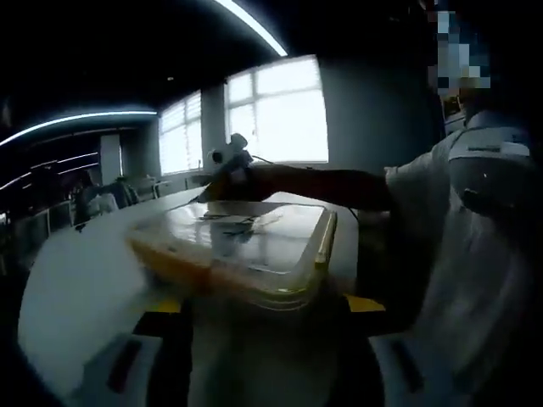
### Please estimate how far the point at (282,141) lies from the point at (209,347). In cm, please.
About 283.2 centimetres.

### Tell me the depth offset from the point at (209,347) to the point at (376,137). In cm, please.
About 190.3 centimetres.

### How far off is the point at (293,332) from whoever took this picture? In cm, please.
About 14.2 centimetres.

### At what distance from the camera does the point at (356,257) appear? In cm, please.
About 26.0 centimetres.

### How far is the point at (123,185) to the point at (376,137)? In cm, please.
About 298.7 centimetres.

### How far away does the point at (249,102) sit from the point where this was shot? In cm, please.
About 267.0 centimetres.

